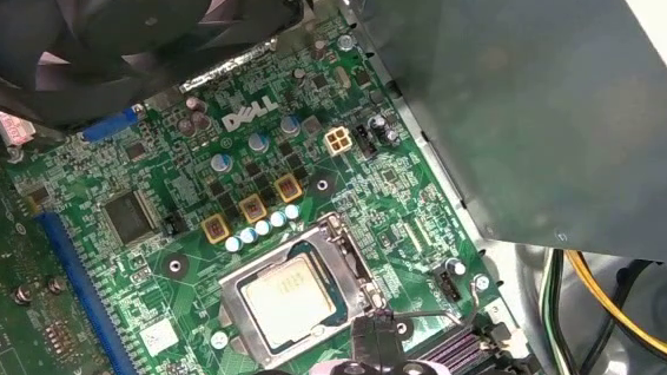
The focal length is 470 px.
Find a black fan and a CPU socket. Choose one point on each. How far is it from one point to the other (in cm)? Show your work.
Black fan: pixel (123, 17), depth ≈ 11.8 cm
CPU socket: pixel (301, 294), depth ≈ 20.7 cm
Offset in the image plane ≈ 10.4 cm
Depth offset = 20.7 − 11.8 = 8.9 cm
Total distance = √(offset in the image plane² + depth offset²) = √(10.4² + 8.9²) = 13.7 cm
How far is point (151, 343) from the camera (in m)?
0.203
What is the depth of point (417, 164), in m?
0.227
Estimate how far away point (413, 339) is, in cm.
21.5
